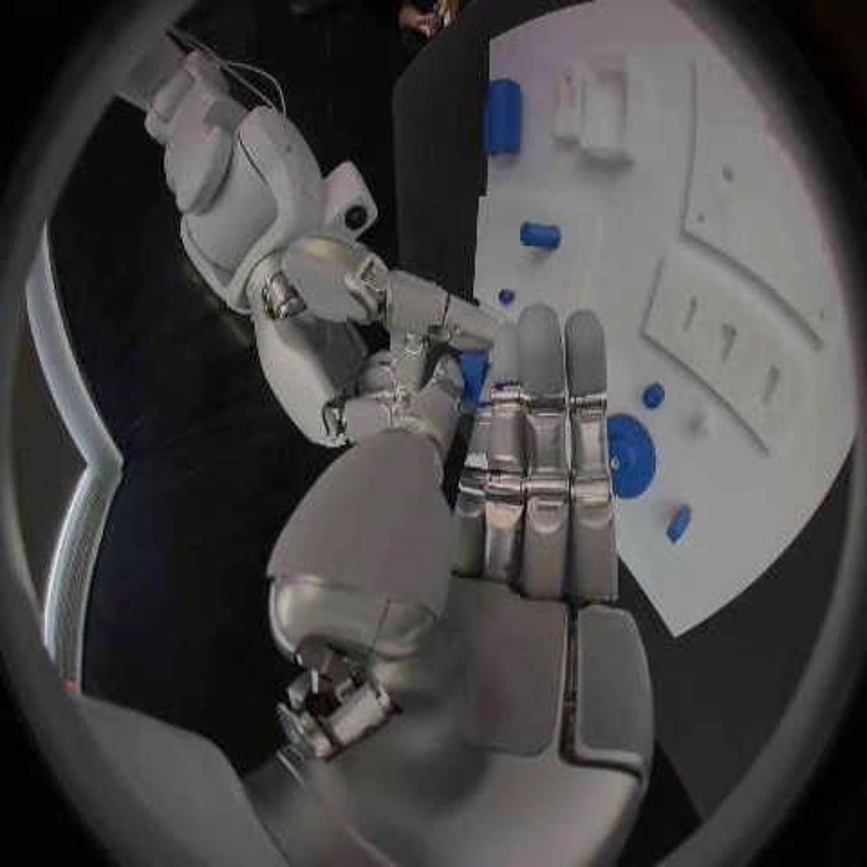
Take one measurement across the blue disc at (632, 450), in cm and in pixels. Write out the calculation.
Actual size ≈ 5.5 cm
Opposite edges: (630, 417), (636, 498)
Size in the image = √((636 - 630)² + (498 - 417)²) = 81 px
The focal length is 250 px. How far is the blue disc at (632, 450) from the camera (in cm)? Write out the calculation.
Depth = focal length · actual size / size in the image = 250 · 5.5 / 81 = 17.0 cm
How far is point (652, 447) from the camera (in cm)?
15.0
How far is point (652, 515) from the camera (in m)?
0.161
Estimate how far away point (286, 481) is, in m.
0.769
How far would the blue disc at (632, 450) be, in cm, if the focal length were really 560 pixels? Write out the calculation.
Depth = focal length · actual size / size in the image = 560 · 5.5 / 81 = 38.0 cm
